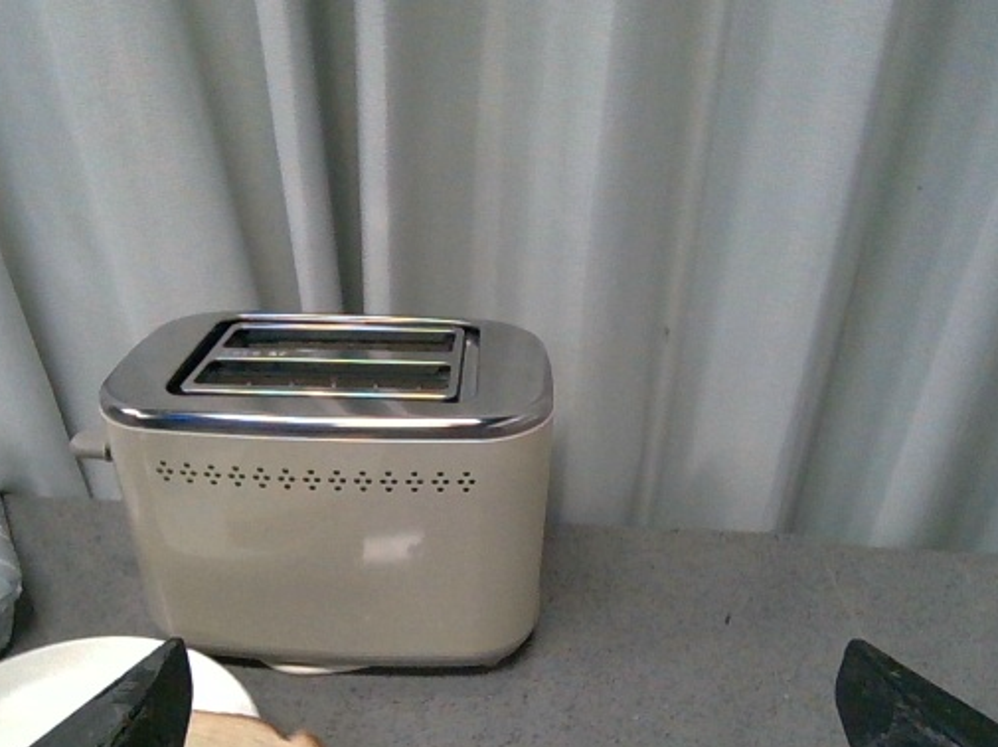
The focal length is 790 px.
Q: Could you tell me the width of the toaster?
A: Just about 0.235 m.
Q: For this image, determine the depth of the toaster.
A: Roughly 0.409 m from the viewpoint.
